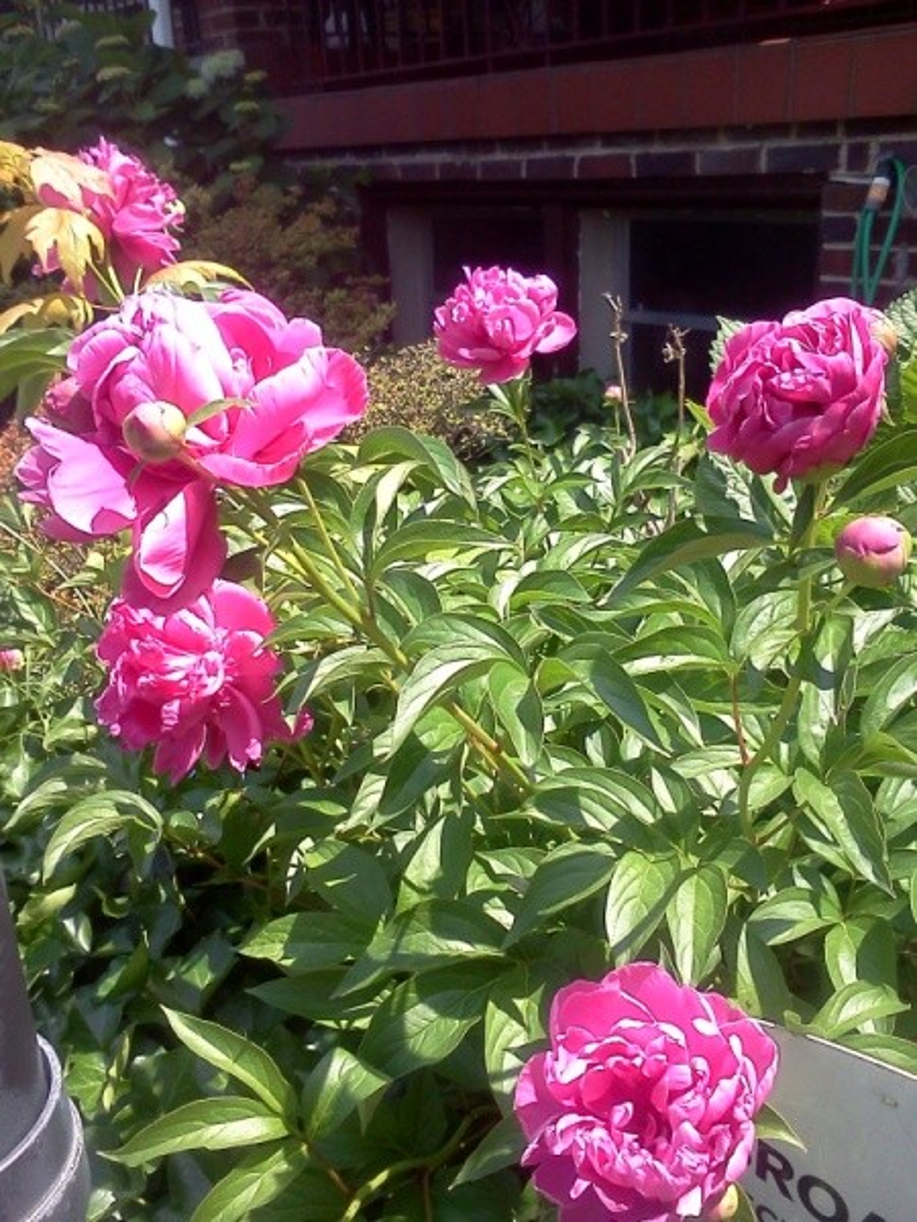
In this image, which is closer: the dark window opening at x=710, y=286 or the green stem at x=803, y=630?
the green stem
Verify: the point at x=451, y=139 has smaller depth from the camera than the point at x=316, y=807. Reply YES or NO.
NO
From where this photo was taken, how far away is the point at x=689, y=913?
approx. 5.7 feet
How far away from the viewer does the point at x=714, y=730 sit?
approx. 6.3 feet
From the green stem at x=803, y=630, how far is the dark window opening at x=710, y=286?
approx. 6.8 feet
